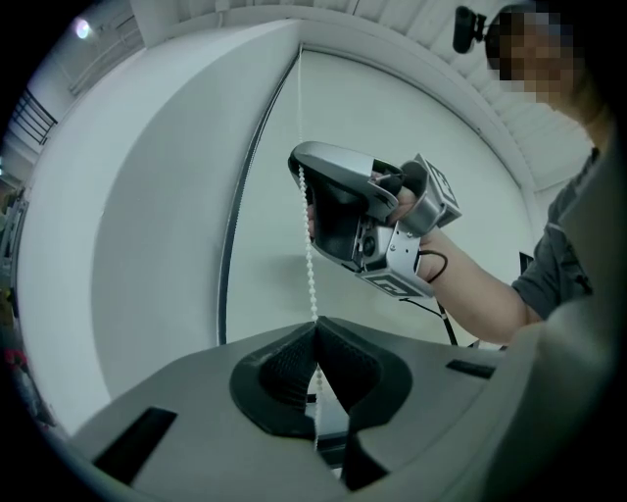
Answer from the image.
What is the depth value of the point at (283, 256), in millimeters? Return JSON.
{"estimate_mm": 252}
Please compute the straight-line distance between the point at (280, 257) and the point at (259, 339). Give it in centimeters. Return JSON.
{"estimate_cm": 18.5}
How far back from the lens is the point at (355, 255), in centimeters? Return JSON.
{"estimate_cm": 14.4}
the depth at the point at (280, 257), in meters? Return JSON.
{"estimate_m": 0.251}
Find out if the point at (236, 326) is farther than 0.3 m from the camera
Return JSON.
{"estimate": false}
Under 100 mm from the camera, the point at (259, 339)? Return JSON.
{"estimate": true}
